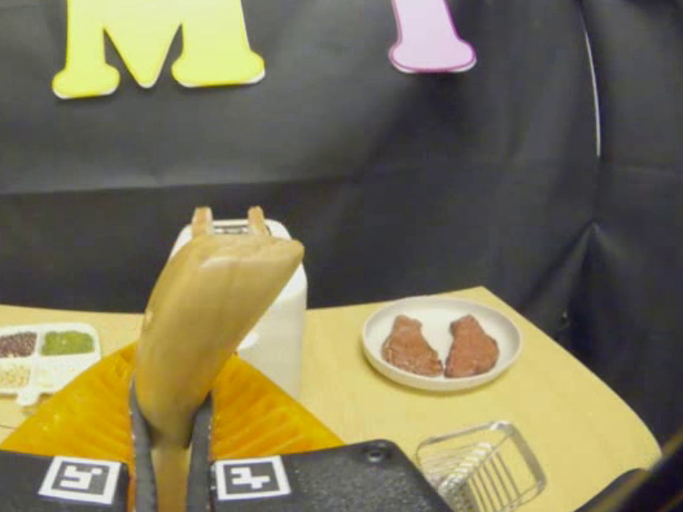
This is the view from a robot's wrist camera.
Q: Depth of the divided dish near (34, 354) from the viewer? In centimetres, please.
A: 38.9cm.
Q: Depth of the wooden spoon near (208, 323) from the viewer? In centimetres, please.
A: 9.0cm.
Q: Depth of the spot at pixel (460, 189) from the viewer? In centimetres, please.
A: 74.8cm.
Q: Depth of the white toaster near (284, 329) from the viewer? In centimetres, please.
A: 34.4cm.
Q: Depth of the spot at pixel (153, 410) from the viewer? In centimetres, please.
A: 9.3cm.
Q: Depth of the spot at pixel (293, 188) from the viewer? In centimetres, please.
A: 66.0cm.
